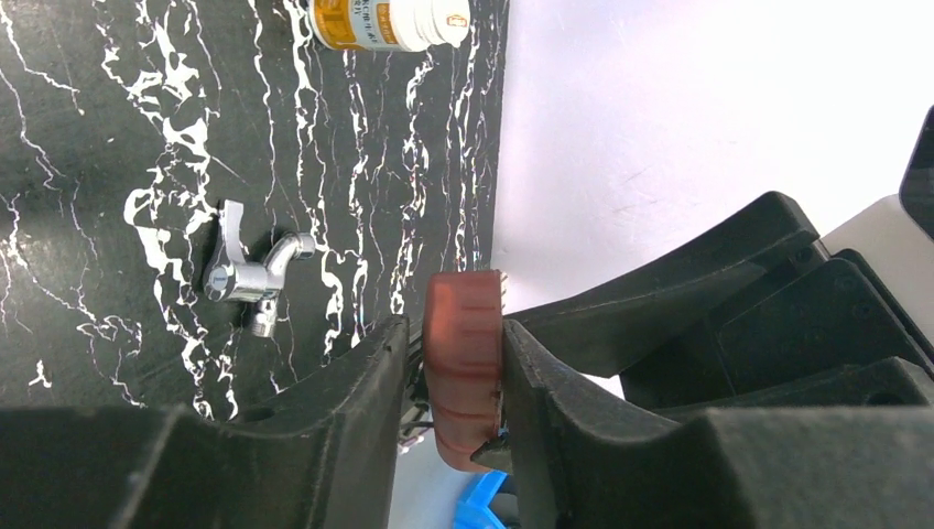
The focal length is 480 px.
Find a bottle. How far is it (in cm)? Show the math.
Location: (355, 24)
Edges: (312, 25), (469, 25)
Size in pixels = 469 - 312 = 157 px
True size ~ 11.6 cm
Depth = focal length * true size / size in pixels = 480 * 11.6 / 157 = 35.5 cm
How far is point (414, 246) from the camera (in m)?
0.552
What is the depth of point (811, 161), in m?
0.594
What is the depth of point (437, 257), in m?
0.614
